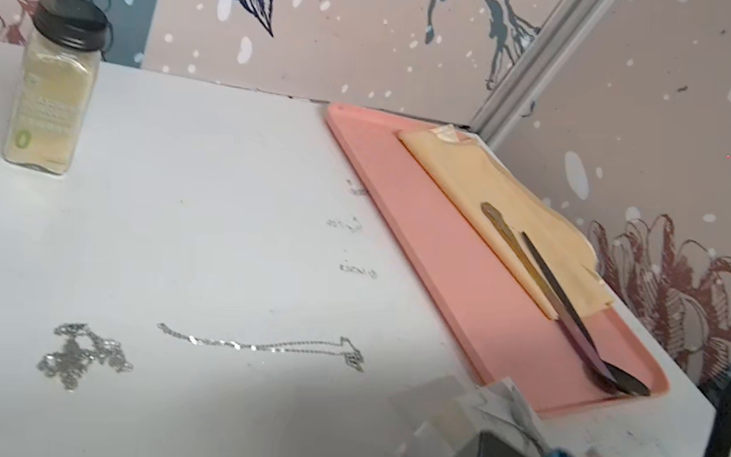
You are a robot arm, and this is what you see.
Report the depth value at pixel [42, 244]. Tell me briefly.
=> Approximately 33.3 centimeters.
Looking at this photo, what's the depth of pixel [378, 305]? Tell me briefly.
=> Around 48.6 centimeters.
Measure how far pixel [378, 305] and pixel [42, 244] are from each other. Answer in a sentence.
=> My estimate is 26.2 centimeters.
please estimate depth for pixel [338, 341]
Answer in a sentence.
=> Its depth is about 42.7 centimeters.
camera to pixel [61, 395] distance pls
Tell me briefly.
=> Estimated at 27.9 centimeters.
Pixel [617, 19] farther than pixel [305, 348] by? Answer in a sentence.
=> Pixel [617, 19] is farther by 44.0 centimeters.
